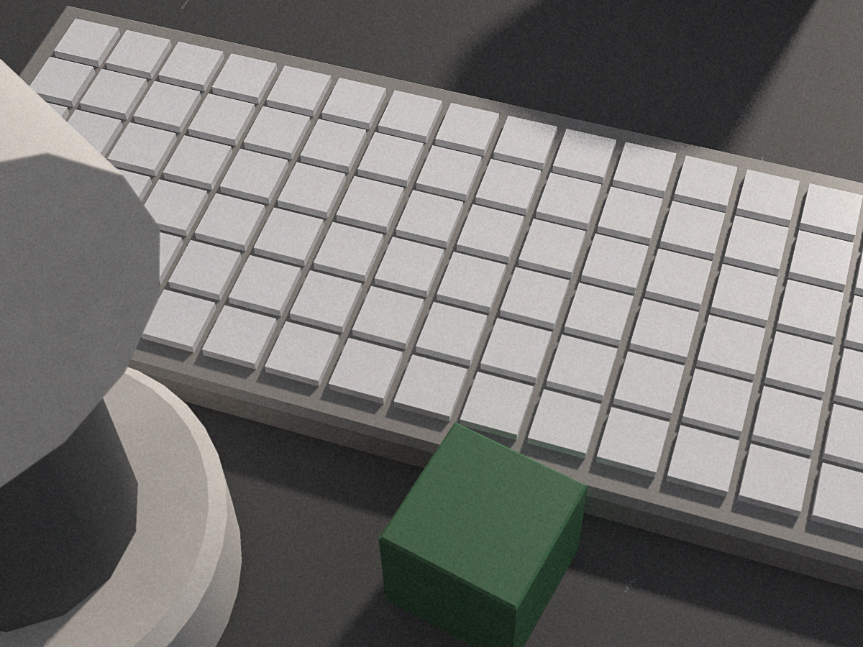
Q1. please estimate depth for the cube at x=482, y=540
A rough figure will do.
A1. 330mm.

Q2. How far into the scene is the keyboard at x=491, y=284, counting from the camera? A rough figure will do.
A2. 399mm.

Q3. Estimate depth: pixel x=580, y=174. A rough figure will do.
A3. 424mm.

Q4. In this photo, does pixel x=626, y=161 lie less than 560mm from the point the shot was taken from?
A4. Yes.

